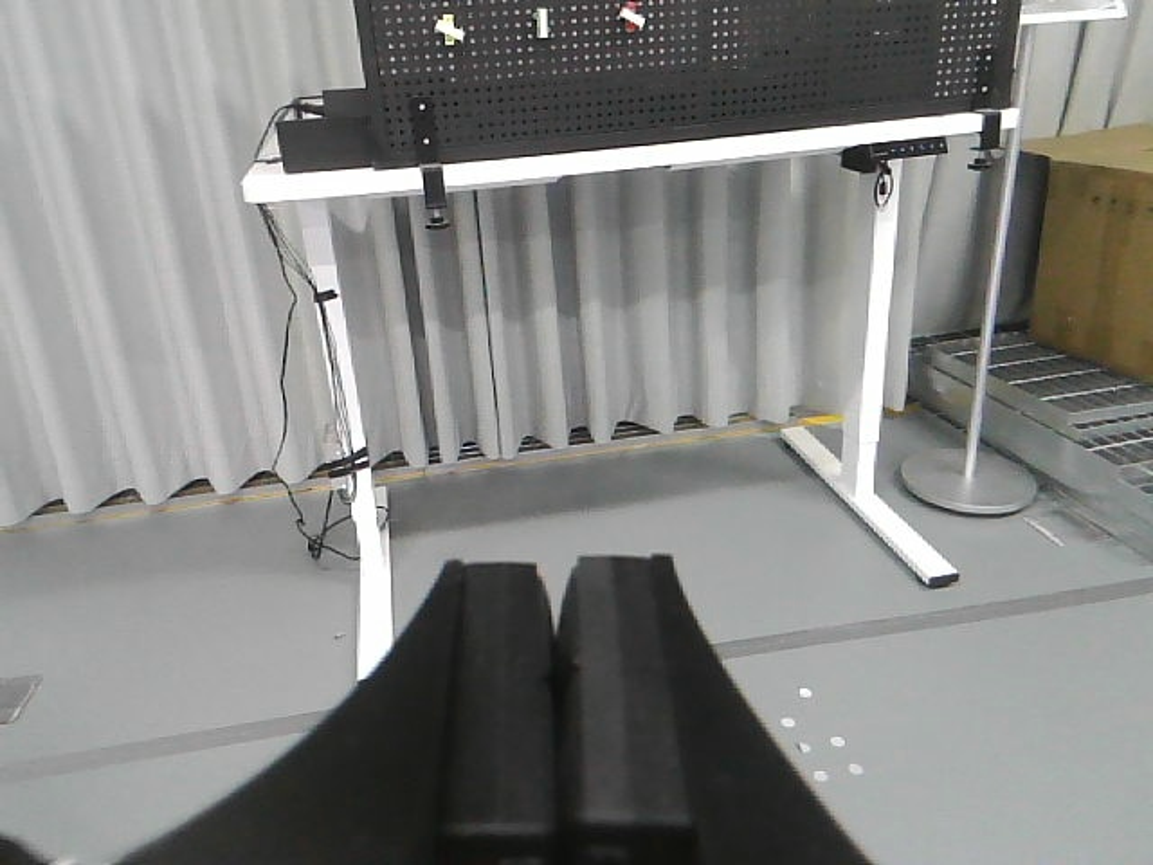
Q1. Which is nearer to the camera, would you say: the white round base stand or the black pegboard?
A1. It looks like the black pegboard is nearer.

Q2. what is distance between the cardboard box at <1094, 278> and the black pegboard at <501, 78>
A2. They're about 1502 millimetres apart.

